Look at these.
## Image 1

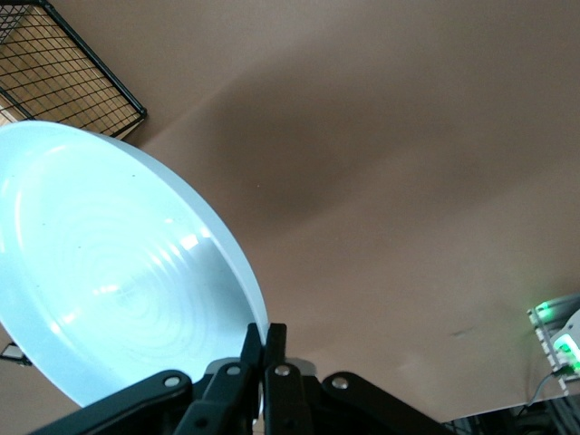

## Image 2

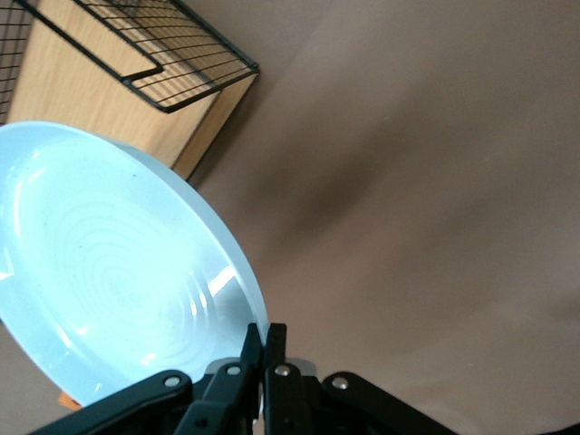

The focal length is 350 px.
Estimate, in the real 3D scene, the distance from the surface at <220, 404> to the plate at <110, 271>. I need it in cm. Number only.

12.9

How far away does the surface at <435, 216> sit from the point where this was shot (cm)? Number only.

49.3

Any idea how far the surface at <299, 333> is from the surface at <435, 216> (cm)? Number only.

32.6

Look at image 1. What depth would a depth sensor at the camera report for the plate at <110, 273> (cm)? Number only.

19.4

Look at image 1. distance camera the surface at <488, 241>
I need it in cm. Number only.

50.1

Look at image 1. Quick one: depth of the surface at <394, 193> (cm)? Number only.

47.6

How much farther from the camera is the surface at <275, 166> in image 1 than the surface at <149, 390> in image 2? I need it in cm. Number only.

36.8

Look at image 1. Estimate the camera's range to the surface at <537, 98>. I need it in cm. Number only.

39.4

